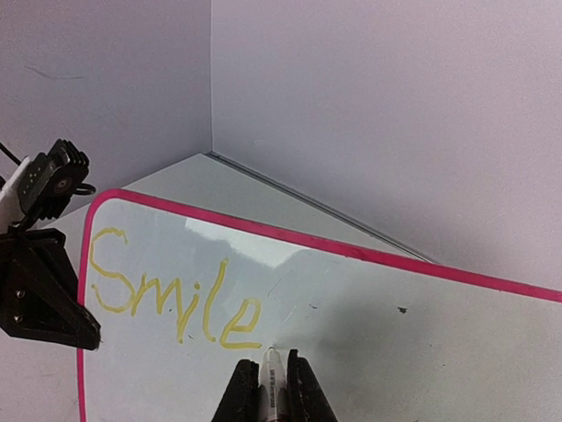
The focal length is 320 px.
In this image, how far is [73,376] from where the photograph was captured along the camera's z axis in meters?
0.294

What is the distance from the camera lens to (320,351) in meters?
0.142

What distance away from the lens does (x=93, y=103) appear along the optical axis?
531mm

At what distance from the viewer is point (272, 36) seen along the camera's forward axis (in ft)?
1.906

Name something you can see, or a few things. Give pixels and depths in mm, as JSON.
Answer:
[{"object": "white marker", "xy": [274, 389], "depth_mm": 74}]

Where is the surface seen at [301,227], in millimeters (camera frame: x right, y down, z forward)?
(38, 30, 577)

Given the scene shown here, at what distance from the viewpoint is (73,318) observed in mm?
163

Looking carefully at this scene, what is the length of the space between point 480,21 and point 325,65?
28.6cm

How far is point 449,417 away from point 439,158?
1.409 ft

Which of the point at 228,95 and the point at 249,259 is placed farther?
the point at 228,95

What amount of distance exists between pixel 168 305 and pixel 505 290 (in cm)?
17.4

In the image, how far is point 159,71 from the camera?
62.3 cm

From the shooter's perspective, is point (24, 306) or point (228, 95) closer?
point (24, 306)

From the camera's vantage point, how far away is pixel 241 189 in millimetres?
677

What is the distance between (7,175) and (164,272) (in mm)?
535

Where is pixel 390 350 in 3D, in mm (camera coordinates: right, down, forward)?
(53, 66, 136)

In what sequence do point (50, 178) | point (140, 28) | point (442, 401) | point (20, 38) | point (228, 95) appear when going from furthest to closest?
point (228, 95) > point (140, 28) > point (20, 38) > point (50, 178) > point (442, 401)

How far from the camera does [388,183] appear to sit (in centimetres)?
55.6
